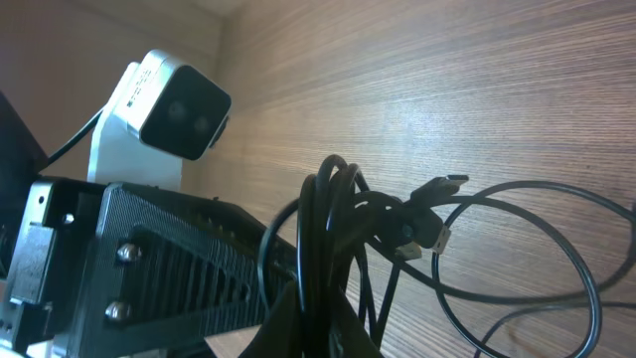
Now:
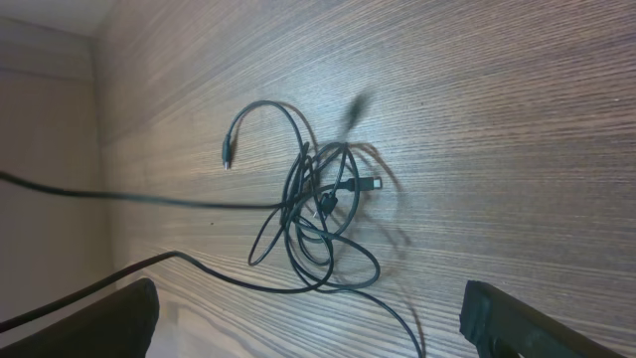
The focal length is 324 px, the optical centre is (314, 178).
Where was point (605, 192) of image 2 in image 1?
out of view
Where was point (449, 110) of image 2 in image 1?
[626, 184]
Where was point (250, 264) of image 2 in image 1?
hidden
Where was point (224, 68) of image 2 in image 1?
[353, 74]
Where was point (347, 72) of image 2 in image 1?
[498, 111]
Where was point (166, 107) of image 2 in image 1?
[281, 97]
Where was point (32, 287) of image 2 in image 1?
hidden
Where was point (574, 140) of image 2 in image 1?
out of view
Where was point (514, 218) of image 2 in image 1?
out of view
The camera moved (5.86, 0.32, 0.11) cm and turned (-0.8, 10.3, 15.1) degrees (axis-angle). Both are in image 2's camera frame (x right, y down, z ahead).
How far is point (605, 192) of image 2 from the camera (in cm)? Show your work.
Same point in image 1: out of view, so can't triangulate
Depth by eye: about 19.4 cm
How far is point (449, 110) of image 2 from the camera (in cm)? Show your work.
Same point in image 1: (626, 184)
Lens distortion: small
With the camera's turn undone = (626, 184) rotated by (0.8, -10.3, -15.1) degrees = (522, 115)
Shift in x = 522 - 449 = 73 px
Pixels from centre = 522 - 314 = 208 px
Depth = (focal length * move right - pixels from centre * move ahead) / shift = (324 * 5.86 - 208 * 0.11) / 73 = (1898.64 - 22.88) / 73 = 1875.76 / 73 = 25.7 cm
